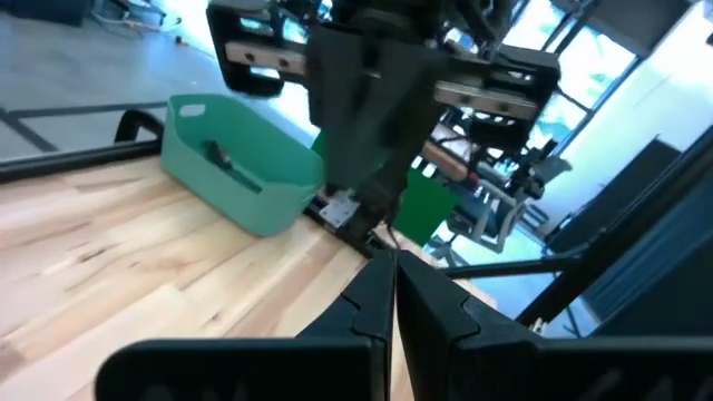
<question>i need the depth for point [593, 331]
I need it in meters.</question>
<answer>~3.108 meters</answer>
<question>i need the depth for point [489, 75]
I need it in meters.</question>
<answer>~0.180 meters</answer>
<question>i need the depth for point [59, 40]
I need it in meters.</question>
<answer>~2.603 meters</answer>
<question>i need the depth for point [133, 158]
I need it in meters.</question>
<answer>~0.595 meters</answer>
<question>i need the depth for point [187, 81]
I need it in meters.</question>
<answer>~3.190 meters</answer>
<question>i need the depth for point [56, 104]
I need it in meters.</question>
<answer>~2.007 meters</answer>
